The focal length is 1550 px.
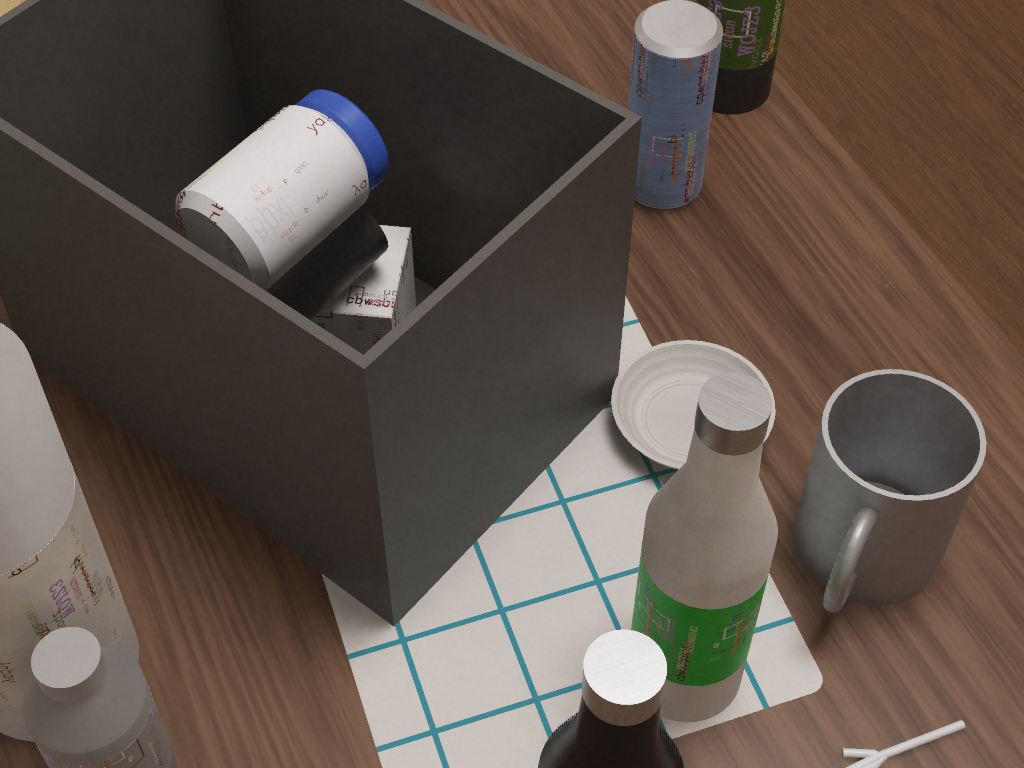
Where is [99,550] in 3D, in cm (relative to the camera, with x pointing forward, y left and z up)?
(73.8, 19.6, -7.9)

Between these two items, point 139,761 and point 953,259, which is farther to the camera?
point 953,259

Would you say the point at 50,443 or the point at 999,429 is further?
the point at 999,429

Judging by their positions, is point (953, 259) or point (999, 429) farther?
point (953, 259)

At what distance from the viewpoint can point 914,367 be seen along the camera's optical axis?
0.938 meters

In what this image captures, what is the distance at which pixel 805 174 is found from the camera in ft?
3.413

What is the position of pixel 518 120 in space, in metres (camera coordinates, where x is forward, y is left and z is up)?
(0.807, -0.003, 0.137)

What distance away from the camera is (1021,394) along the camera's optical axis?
92.6cm

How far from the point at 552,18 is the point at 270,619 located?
0.525m

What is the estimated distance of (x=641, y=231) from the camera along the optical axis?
3.305 feet

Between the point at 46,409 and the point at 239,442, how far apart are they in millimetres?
159

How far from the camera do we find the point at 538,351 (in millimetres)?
795

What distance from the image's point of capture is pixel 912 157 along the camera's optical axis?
2.142 meters

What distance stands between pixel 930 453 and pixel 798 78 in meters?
1.495

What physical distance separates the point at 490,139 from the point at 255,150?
0.461 feet

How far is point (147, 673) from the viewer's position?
81.1cm

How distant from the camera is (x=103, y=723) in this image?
0.690m
